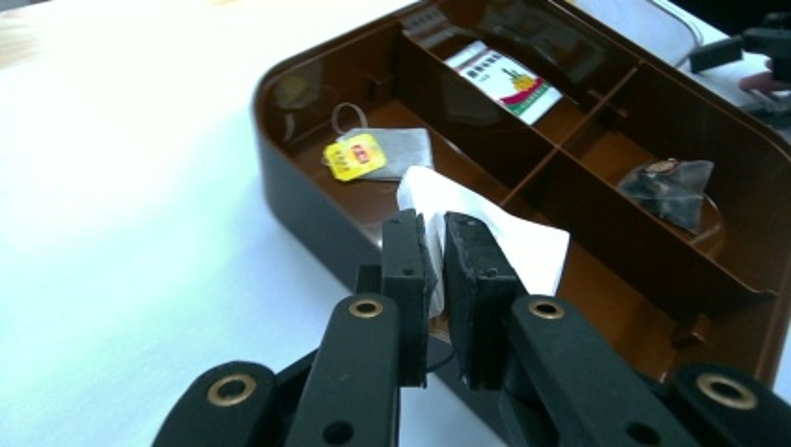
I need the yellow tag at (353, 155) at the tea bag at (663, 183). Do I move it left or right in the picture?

Right

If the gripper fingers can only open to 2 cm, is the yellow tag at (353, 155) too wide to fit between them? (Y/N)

Y

